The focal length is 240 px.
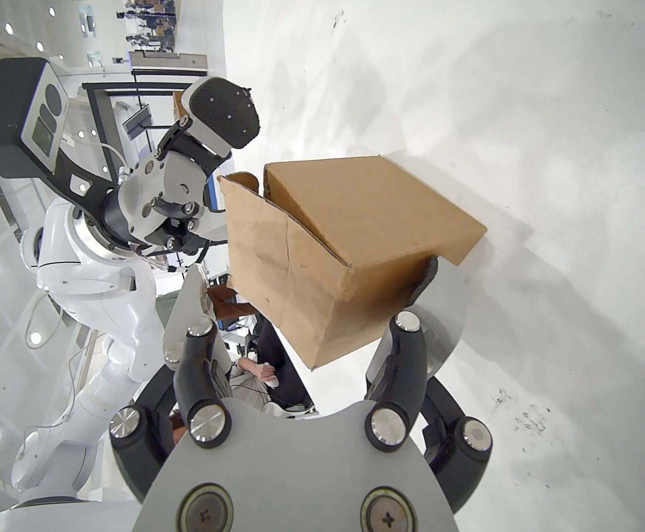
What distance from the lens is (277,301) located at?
126mm

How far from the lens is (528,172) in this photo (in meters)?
0.088

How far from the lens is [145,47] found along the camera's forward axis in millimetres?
3736

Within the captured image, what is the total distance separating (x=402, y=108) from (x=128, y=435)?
18.5 cm

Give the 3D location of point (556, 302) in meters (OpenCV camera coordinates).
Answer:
(0.099, 0.017, 0.087)

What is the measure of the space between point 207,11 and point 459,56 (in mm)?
4032

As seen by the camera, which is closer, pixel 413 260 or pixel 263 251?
pixel 413 260

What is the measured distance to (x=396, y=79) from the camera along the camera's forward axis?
132mm

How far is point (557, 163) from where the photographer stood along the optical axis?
78 millimetres

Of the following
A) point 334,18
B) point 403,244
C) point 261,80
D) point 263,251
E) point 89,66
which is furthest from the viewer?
point 89,66

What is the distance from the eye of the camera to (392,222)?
98 millimetres

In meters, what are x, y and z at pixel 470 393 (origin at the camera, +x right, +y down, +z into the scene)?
(0.093, 0.078, 0.131)

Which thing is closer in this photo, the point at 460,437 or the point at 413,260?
the point at 460,437

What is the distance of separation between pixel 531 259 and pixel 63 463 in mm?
702

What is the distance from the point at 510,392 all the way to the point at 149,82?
4.752 feet

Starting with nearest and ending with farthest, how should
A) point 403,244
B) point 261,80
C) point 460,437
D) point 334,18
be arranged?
point 460,437 < point 403,244 < point 334,18 < point 261,80

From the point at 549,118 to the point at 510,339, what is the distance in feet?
0.309

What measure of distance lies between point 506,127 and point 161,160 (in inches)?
8.61

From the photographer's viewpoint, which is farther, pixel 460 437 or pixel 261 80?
pixel 261 80

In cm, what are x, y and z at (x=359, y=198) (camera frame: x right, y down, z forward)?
(2.2, -2.7, 10.7)

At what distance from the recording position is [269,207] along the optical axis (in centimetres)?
10.1

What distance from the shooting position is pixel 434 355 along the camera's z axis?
0.083 meters

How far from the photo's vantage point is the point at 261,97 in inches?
12.63
